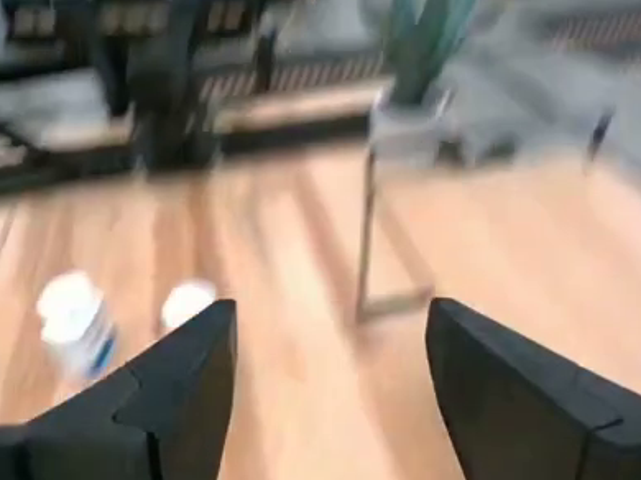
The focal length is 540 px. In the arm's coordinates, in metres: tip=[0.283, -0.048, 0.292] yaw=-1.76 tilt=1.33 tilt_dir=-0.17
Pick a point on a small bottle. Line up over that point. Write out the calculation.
Small bottle: at (78, 334)
Where the gripper would land: below the picture
Gap right in the picture ≈ -0.199 m
Gap up in the picture ≈ 0.235 m
Picture right, in the arm's axes = (cos(yaw), sin(yaw)) = (cos(-1.76), sin(-1.76)) = (-0.188, -0.982)
Picture up, in the arm's axes = (-sin(yaw), cos(yaw)) = (0.982, -0.188)
Move = gap right · picture right + gap up · picture up = -0.199 · (-0.188, -0.982) + 0.235 · (0.982, -0.188) = (0.268, 0.151) m
New position = tip + move = (0.283, -0.048) + (0.268, 0.151) = (0.551, 0.103) m
Distance to move = √(0.268² + 0.151²) = 0.308 m
Lined up before the move (within 0.02 m)? 0.308 ≥ 0.02, so no
